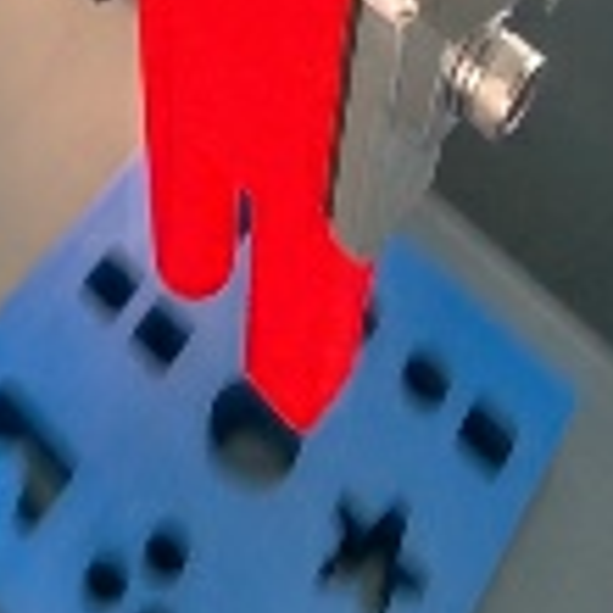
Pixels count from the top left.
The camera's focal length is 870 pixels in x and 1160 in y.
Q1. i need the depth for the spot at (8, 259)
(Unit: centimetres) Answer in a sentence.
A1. Relative to the camera, the spot at (8, 259) sits at a depth of 47.0 centimetres.

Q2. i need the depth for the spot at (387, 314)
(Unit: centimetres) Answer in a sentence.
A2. Relative to the camera, the spot at (387, 314) sits at a depth of 42.7 centimetres.

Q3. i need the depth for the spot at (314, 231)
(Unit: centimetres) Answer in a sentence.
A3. Relative to the camera, the spot at (314, 231) sits at a depth of 14.9 centimetres.

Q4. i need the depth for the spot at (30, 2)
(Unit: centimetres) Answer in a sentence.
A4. Relative to the camera, the spot at (30, 2) sits at a depth of 54.4 centimetres.

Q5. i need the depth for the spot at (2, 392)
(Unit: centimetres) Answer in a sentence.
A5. Relative to the camera, the spot at (2, 392) sits at a depth of 39.2 centimetres.

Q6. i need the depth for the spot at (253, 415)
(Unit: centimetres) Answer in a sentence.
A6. Relative to the camera, the spot at (253, 415) sits at a depth of 43.3 centimetres.

